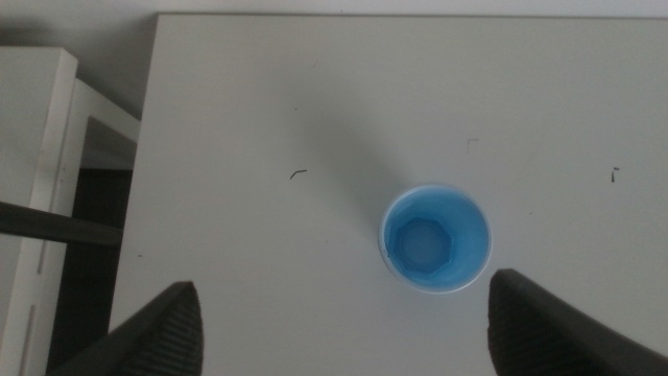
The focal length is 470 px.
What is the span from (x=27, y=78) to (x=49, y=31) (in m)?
0.077

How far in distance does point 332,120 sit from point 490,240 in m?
0.176

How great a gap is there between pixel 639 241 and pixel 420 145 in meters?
0.182

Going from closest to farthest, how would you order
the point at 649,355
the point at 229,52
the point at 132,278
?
the point at 649,355
the point at 132,278
the point at 229,52

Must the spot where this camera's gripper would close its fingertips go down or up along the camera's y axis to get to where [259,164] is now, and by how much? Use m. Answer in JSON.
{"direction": "up", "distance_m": 0.051}

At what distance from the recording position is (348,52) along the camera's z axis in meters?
0.419

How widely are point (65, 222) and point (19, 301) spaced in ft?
0.428

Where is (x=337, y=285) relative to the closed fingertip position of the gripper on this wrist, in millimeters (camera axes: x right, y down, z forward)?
(-5, 47, 256)

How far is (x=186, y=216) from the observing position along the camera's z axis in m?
0.398

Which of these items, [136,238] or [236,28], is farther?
[236,28]

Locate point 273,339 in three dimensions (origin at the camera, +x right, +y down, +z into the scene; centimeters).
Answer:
(-5.1, 11.7, 36.9)

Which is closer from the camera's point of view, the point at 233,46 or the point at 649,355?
the point at 649,355

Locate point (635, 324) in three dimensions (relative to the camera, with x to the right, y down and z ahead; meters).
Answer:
(0.219, 0.099, 0.350)

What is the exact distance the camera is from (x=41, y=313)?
42.1cm

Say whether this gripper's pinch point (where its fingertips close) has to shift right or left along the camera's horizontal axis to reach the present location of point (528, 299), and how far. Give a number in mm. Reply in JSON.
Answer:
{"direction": "right", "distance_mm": 35}

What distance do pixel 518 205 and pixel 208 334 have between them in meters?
0.266

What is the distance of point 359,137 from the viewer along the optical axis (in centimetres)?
40.1

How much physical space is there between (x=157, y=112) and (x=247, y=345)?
21.8 cm

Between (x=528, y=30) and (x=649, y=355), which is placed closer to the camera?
(x=649, y=355)

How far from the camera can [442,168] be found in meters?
0.389

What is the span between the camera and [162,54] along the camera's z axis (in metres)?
0.436

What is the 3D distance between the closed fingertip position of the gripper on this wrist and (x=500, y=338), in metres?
0.036

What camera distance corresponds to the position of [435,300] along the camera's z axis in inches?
14.44

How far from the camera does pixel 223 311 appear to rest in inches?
14.85

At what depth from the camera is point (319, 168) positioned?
1.304 ft

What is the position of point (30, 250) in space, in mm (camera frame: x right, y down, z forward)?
(-265, 52, 408)

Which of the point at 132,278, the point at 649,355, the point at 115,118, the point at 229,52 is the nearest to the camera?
the point at 649,355
